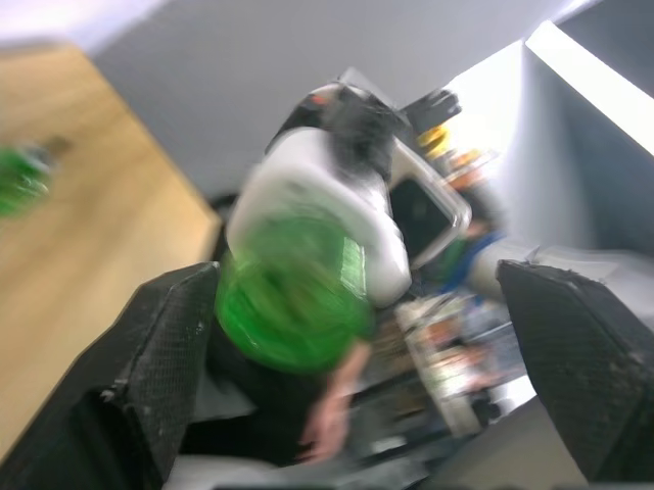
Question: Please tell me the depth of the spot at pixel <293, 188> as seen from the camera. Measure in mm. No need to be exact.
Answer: 120 millimeters

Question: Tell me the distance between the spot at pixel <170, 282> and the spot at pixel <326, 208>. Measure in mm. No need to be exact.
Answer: 55 millimeters

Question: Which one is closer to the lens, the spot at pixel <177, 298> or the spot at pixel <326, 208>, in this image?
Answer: The spot at pixel <177, 298>

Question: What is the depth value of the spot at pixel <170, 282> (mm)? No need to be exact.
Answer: 81 millimeters

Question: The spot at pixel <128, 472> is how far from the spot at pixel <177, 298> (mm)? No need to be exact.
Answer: 29 millimeters

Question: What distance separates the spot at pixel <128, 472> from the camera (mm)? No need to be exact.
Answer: 63 millimeters

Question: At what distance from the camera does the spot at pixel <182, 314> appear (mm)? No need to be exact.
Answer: 79 millimeters

